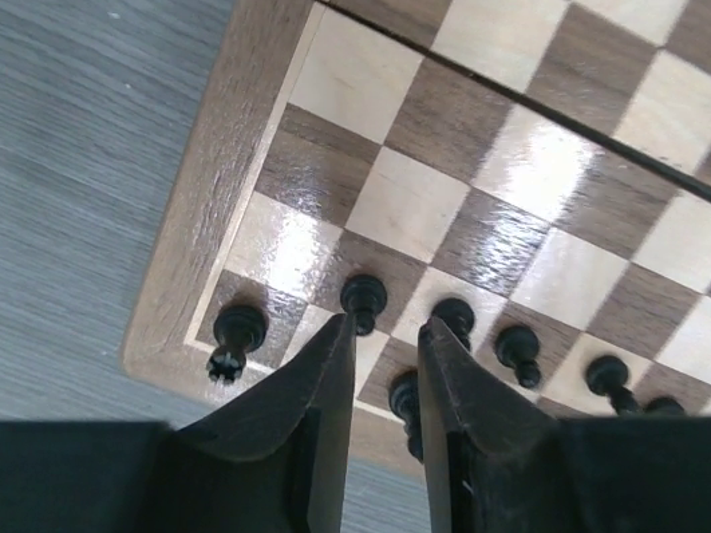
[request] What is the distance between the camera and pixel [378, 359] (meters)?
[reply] 0.207 m
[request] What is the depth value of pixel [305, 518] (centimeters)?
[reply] 7.3 cm
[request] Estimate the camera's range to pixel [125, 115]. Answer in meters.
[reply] 0.202 m
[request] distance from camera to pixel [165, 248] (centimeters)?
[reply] 19.3 cm
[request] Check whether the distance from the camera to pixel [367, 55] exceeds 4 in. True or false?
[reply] true
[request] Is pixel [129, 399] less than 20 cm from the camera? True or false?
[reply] false
